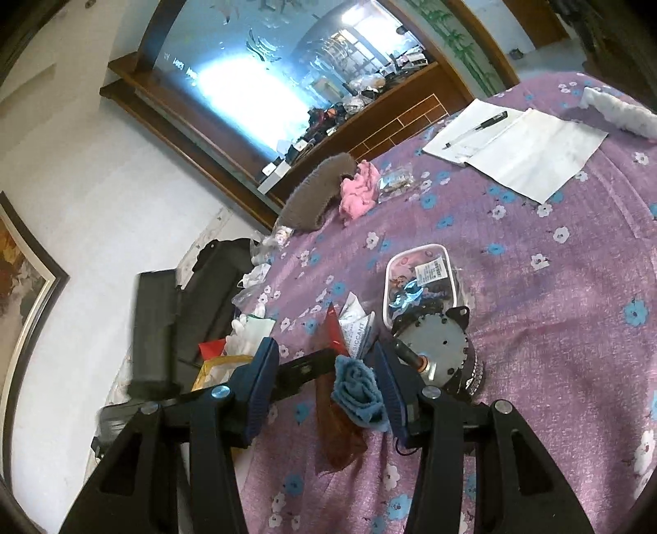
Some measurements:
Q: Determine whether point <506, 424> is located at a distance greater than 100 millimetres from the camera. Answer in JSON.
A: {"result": false}
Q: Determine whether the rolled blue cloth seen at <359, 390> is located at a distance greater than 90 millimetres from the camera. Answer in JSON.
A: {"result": true}
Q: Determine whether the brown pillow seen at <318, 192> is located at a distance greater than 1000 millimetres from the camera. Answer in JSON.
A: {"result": false}
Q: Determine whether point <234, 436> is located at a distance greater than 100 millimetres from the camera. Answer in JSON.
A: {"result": false}
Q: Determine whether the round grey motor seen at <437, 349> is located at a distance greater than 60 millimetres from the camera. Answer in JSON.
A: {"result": true}
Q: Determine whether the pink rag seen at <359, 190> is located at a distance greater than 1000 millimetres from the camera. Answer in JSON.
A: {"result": false}
